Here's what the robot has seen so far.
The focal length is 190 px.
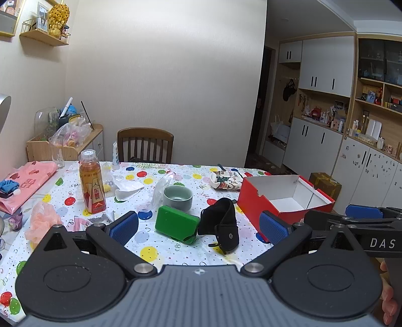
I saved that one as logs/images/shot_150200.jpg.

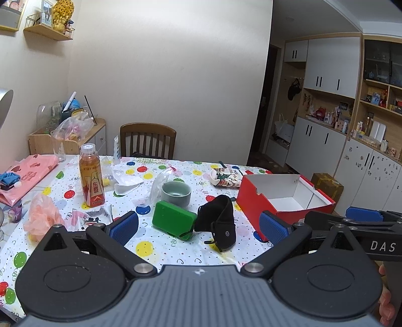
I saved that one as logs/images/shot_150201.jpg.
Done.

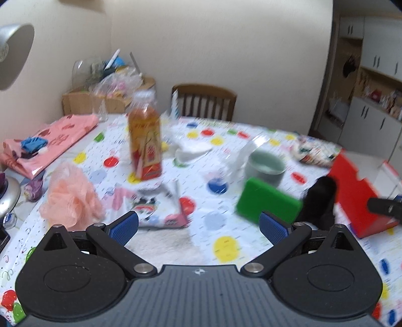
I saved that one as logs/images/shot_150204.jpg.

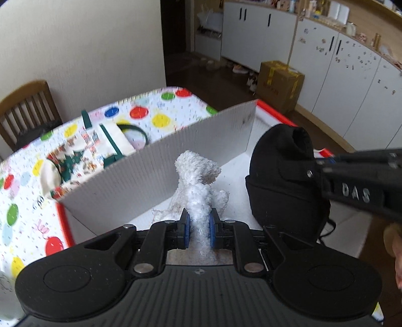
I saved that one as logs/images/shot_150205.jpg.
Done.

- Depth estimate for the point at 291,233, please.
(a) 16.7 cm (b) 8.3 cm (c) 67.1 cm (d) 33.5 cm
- b
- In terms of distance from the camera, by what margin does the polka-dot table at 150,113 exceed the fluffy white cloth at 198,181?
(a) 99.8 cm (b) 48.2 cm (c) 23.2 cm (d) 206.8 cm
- c
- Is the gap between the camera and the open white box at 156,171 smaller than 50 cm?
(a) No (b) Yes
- b
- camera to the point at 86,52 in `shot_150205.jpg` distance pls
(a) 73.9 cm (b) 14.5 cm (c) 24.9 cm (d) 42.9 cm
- a
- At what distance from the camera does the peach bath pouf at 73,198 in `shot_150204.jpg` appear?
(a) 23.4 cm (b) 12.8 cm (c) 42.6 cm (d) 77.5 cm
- a
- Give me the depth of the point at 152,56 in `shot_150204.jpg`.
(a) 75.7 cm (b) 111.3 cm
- b
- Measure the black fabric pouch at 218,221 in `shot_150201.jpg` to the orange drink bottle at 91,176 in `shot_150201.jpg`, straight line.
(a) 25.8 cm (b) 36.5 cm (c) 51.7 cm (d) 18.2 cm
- b
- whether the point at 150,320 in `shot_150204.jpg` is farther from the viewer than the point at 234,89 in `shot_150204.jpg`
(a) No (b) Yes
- a
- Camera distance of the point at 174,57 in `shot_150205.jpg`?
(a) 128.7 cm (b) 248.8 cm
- b
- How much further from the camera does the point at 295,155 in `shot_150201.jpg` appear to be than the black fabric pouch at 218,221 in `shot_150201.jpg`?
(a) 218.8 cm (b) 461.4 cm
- a
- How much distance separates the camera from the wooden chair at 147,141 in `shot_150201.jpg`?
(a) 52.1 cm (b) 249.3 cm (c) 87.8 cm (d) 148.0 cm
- d
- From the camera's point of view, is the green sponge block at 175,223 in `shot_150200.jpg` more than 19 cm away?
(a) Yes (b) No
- a
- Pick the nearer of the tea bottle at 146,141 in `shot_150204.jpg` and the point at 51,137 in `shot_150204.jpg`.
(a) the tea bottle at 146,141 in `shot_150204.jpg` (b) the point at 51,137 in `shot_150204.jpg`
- a
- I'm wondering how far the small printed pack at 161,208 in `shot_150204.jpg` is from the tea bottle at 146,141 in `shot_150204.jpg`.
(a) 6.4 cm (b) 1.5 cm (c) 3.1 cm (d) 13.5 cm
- d
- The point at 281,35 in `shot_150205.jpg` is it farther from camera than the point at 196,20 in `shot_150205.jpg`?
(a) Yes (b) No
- b
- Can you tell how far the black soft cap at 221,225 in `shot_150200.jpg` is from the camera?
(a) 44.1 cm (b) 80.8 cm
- a
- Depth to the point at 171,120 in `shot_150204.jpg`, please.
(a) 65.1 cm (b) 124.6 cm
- a
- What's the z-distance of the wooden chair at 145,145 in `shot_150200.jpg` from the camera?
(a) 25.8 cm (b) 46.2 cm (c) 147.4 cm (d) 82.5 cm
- c
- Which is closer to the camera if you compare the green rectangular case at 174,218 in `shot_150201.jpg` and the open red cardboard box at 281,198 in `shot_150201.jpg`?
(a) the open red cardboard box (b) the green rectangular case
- b
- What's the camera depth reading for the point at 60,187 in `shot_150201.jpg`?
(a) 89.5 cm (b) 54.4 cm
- b
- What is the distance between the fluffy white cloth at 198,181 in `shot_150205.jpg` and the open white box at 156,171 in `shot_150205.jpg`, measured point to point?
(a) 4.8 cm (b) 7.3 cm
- b
